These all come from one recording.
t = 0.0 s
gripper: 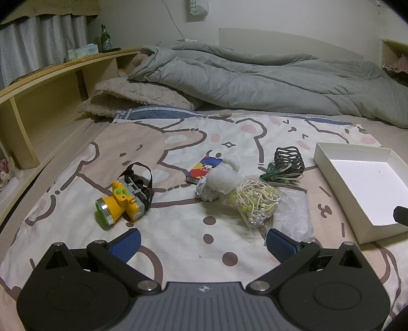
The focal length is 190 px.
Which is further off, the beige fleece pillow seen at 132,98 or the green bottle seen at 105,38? the green bottle
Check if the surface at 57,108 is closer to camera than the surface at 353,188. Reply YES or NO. NO
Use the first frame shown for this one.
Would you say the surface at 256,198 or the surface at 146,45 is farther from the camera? the surface at 146,45
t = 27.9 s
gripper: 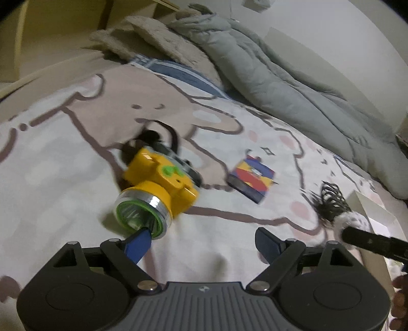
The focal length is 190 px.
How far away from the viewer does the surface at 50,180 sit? about 13.8cm
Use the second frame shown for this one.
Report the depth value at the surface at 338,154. about 67.5cm
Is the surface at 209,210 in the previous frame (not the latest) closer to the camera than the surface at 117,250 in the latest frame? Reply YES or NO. NO
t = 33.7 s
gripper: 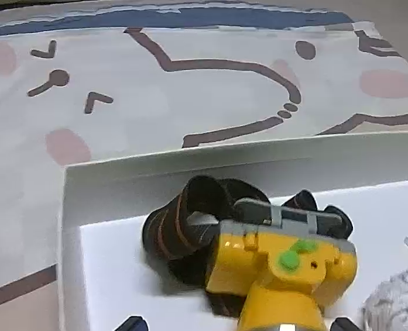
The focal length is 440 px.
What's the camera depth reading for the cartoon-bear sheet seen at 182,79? about 37.3cm
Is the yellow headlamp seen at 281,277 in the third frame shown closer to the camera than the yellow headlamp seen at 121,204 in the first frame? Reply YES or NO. YES
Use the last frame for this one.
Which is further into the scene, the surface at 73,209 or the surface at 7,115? the surface at 7,115
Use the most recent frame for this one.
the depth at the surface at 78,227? about 25.6cm
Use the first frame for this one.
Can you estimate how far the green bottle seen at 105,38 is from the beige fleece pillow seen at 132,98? about 78.0cm
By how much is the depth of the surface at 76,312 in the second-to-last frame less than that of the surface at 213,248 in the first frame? 21.5cm
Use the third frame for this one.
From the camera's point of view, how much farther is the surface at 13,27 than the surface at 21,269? about 17.5cm
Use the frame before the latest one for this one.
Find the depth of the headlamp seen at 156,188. about 14.0cm
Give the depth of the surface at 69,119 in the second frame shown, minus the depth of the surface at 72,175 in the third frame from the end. -17.5cm
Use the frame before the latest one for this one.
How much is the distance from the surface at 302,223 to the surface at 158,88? about 39.7cm
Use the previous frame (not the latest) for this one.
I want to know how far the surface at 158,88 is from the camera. about 38.5cm
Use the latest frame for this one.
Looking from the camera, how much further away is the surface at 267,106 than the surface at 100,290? about 14.2cm
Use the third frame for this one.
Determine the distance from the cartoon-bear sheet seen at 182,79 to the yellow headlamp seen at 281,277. about 23.2cm
